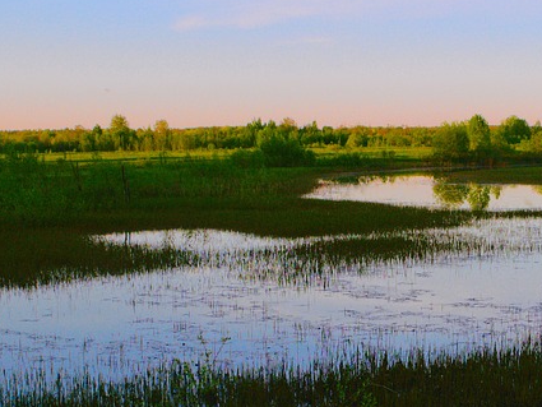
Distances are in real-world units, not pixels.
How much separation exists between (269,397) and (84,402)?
188 cm

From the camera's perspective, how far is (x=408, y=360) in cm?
1254

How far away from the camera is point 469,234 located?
1222 inches

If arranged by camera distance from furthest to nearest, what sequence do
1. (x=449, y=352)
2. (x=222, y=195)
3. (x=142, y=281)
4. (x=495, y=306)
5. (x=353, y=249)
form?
1. (x=222, y=195)
2. (x=353, y=249)
3. (x=142, y=281)
4. (x=495, y=306)
5. (x=449, y=352)

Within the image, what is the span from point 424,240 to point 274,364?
16328 millimetres

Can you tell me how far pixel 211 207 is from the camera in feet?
143

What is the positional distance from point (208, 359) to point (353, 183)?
55.9 metres

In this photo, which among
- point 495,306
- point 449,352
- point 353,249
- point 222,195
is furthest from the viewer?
point 222,195

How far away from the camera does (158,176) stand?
5824 cm

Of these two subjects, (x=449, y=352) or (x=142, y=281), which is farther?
(x=142, y=281)

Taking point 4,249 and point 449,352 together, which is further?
point 4,249

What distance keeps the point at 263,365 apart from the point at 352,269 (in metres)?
10.4

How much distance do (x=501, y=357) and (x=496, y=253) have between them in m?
14.2

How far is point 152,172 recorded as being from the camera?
62708 mm

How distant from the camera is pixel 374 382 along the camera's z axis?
36.3ft

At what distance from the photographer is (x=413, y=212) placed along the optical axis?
3972 cm

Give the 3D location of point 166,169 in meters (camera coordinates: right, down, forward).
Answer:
(-6.66, -2.16, 68.77)

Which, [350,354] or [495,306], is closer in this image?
[350,354]

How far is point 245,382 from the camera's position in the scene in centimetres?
1130

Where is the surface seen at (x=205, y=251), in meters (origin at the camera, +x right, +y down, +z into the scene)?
(-1.67, 1.31, 27.45)

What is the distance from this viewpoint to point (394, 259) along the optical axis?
24.8 meters

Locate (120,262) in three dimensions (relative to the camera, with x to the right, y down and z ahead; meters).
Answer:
(-3.52, 1.43, 24.98)

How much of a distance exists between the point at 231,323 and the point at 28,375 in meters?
4.46
